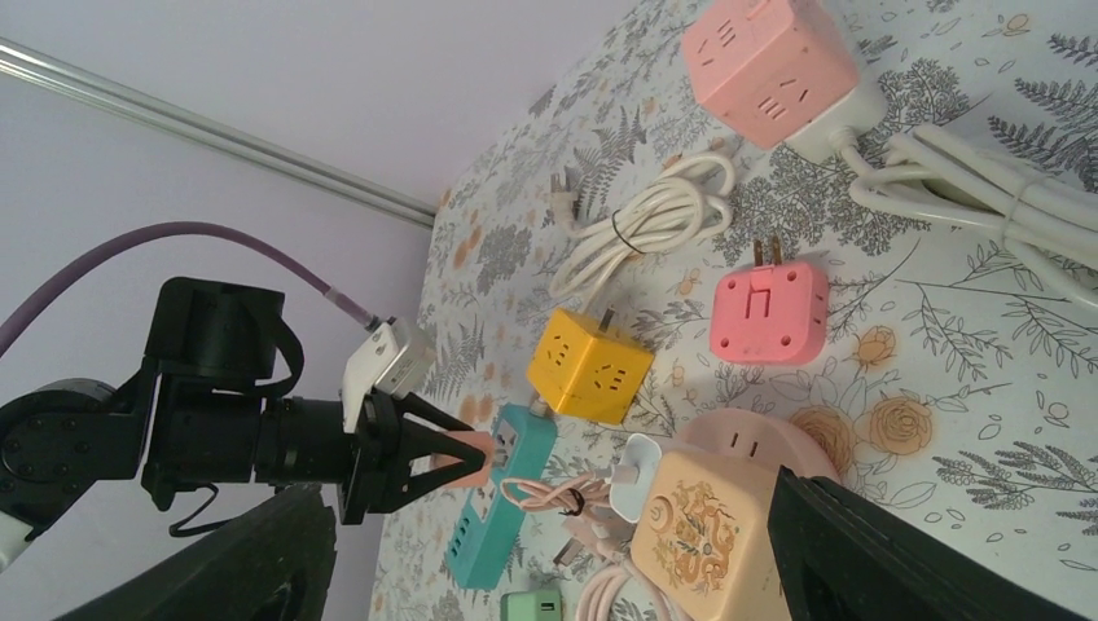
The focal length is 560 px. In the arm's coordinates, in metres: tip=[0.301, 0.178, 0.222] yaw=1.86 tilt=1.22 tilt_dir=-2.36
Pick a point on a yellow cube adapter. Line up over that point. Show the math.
Yellow cube adapter: at (588, 365)
Where the gripper would land: (1025, 585)
Error right in the image ≈ -0.178 m
Error up in the image ≈ 0.139 m
Image right, in the arm's axes = (cos(yaw), sin(yaw)) = (cos(1.86), sin(1.86)) = (-0.285, 0.958)
Image up, in the arm's axes = (-sin(yaw), cos(yaw)) = (-0.958, -0.285)
Move = error right × image right + error up × image up = -0.178 × (-0.285, 0.958) + 0.139 × (-0.958, -0.285) = (-0.082, -0.210) m
Goal = tip + move = (0.301, 0.178) + (-0.082, -0.210) = (0.219, -0.032) m
Distance to move = √((-0.082)² + (-0.210)²) = 0.225 m
Lined up already (within 0.02 m)? 0.225 ≥ 0.02, so no
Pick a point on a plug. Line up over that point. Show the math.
Plug: at (768, 329)
Where the gripper would land: (1025, 585)
Error right in the image ≈ -0.067 m
Error up in the image ≈ 0.130 m
Image right, in the arm's axes = (cos(yaw), sin(yaw)) = (cos(1.86), sin(1.86)) = (-0.285, 0.958)
Image up, in the arm's axes = (-sin(yaw), cos(yaw)) = (-0.958, -0.285)
Move = error right × image right + error up × image up = -0.067 × (-0.285, 0.958) + 0.130 × (-0.958, -0.285) = (-0.105, -0.101) m
Goal = tip + move = (0.301, 0.178) + (-0.105, -0.101) = (0.196, 0.077) m
Distance to move = √((-0.105)² + (-0.101)²) = 0.146 m
Lined up already (within 0.02 m)? 0.146 ≥ 0.02, so no
